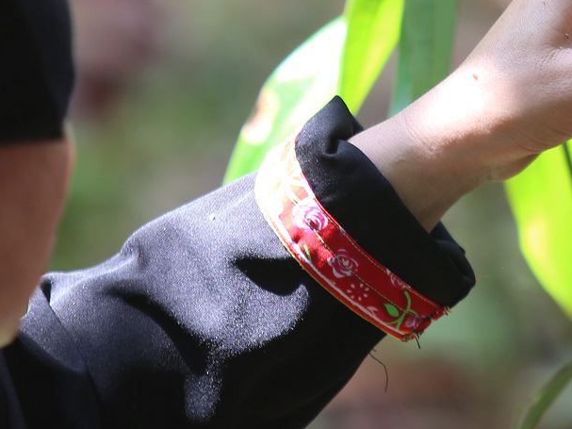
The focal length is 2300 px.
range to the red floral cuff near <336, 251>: 112.3 centimeters
